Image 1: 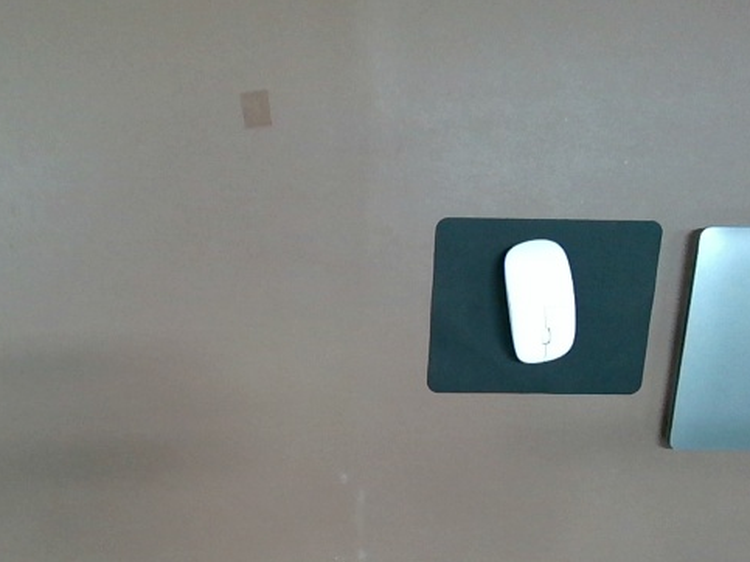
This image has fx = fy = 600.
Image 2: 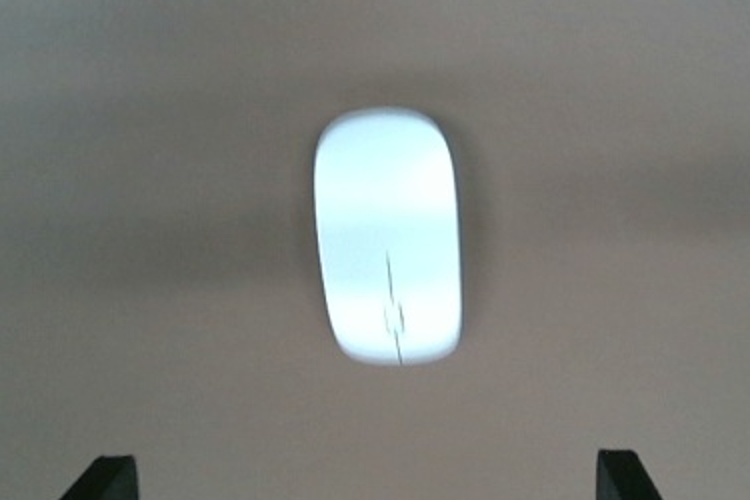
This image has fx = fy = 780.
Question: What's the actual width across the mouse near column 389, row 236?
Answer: 5.9 cm

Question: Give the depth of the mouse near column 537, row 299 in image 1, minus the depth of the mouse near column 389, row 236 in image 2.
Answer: 20.9 cm

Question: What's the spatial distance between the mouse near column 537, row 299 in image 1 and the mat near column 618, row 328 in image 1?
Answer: 9.3 cm

